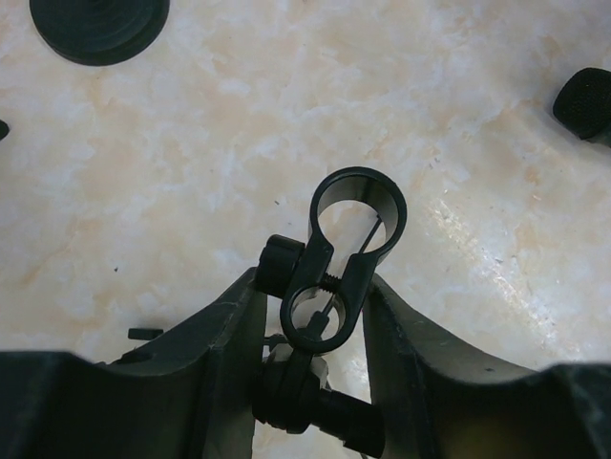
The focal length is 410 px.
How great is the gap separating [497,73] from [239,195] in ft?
0.75

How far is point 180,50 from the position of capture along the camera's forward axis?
0.34 meters

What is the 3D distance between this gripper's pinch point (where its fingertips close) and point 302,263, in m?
0.04

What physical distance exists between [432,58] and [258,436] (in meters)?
0.32

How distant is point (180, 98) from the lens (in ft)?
1.08

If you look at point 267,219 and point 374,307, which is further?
point 267,219

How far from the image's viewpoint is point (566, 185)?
309mm

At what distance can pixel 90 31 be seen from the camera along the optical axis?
0.33 meters

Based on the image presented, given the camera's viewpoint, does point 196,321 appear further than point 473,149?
No

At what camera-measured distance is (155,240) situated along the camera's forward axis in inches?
12.21

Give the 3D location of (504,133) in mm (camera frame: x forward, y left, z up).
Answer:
(317, -155, 75)

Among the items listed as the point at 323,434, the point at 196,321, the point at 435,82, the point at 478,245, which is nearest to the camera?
the point at 196,321

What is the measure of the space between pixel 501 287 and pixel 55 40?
392 mm

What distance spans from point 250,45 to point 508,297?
280mm

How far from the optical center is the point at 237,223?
1.019 ft

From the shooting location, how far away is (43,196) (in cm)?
31.8

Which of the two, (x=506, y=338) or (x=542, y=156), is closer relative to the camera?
(x=506, y=338)

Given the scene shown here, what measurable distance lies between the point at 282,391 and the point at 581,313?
0.28 m

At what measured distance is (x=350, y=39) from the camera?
33.5 centimetres

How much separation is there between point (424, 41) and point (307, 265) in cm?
28.9

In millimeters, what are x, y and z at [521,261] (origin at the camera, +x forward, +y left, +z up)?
(299, -159, -24)

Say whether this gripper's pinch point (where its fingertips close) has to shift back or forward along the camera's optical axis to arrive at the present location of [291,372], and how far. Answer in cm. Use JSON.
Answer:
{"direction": "back", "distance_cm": 4.2}

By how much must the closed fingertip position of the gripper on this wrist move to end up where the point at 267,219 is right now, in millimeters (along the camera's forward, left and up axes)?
(161, 31, 27)

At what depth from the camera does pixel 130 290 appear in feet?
1.00

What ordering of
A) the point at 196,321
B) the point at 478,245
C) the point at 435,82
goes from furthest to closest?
1. the point at 435,82
2. the point at 478,245
3. the point at 196,321

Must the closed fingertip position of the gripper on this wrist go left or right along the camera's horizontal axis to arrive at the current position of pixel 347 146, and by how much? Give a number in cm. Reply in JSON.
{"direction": "right", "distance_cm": 3.0}

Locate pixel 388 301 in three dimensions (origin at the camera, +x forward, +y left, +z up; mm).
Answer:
(110, -22, -19)
